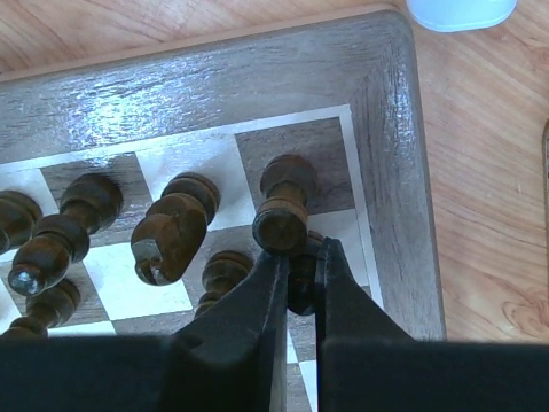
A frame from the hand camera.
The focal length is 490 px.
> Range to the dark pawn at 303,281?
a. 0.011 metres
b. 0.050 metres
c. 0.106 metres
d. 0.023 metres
c
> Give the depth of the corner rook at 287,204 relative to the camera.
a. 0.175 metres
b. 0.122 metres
b
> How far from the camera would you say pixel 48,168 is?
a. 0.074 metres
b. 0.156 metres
b
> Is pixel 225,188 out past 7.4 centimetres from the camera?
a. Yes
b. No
a
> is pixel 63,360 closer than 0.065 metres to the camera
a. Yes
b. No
a
